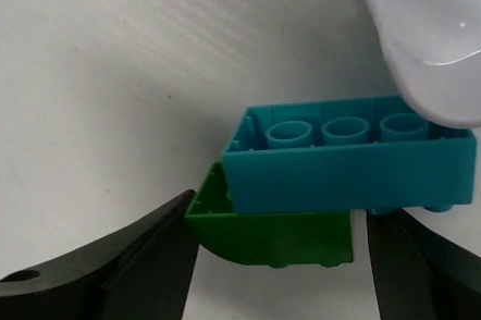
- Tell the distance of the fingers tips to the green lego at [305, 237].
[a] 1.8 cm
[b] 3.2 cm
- [b]
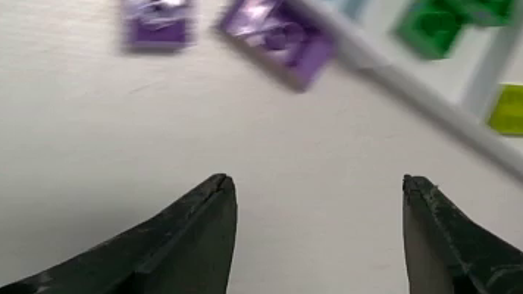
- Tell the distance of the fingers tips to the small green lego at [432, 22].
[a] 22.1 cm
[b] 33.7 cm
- [a]
